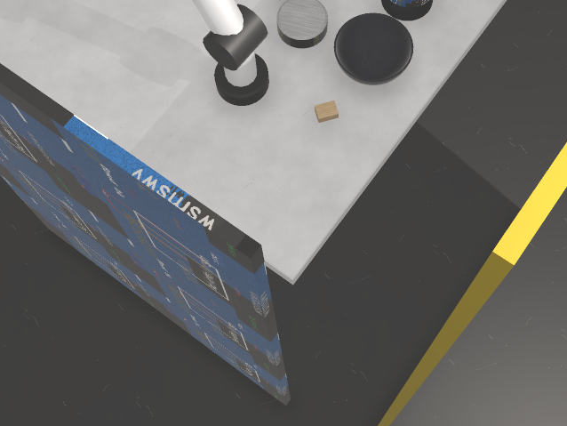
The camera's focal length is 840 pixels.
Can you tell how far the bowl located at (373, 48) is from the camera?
I'd estimate 139 cm.
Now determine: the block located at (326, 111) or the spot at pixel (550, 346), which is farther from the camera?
The spot at pixel (550, 346) sits farther back.
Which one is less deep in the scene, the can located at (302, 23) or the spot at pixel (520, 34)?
Going with the can located at (302, 23).
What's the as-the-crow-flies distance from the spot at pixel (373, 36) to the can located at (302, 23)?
Looks like 12 cm.
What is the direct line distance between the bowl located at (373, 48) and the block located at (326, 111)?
About 15 cm.
